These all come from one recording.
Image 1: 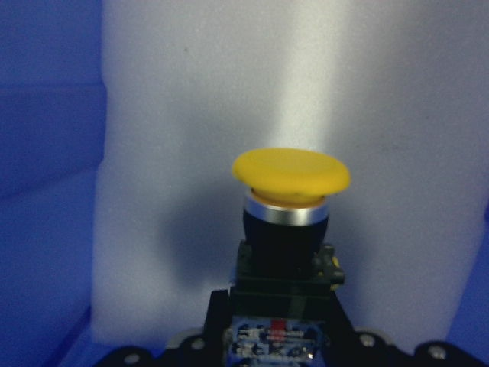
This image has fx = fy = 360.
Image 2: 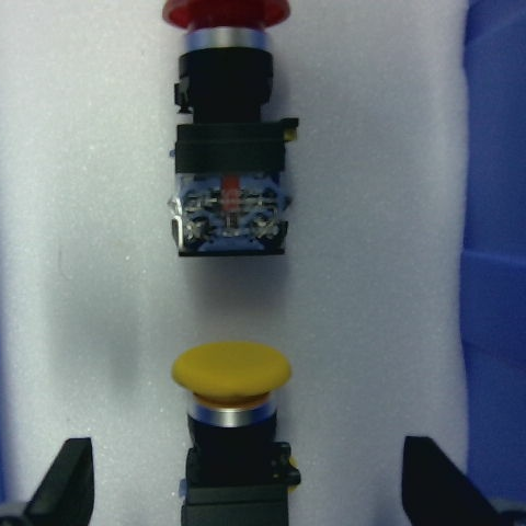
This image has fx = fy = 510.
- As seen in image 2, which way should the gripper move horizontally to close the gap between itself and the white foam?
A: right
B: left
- B: left
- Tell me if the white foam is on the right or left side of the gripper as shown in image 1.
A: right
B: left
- A: right
